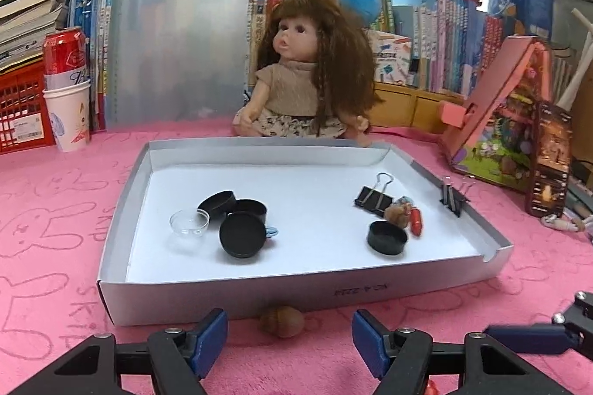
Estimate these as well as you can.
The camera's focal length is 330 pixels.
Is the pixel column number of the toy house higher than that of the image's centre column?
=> yes
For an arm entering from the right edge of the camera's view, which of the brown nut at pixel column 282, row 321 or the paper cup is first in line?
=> the brown nut
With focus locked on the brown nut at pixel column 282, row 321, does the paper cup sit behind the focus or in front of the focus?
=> behind the focus
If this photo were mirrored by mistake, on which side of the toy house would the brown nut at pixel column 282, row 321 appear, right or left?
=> right
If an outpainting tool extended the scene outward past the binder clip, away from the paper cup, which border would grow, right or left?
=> right
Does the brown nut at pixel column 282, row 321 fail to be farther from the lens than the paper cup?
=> yes
